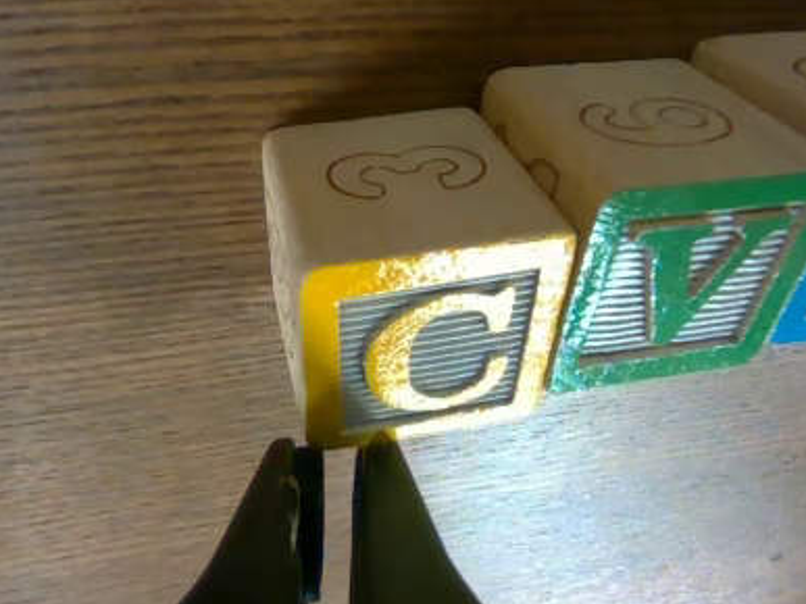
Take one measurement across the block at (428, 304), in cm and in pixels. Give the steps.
Real size: about 4.0 cm
Endpoints: (406, 115), (443, 428)
Size in the image = sqrt((443 - 406)^2 + (428 - 115)^2) = 315 px
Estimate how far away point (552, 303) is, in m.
0.074
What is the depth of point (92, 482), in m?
0.126
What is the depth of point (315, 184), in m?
0.078
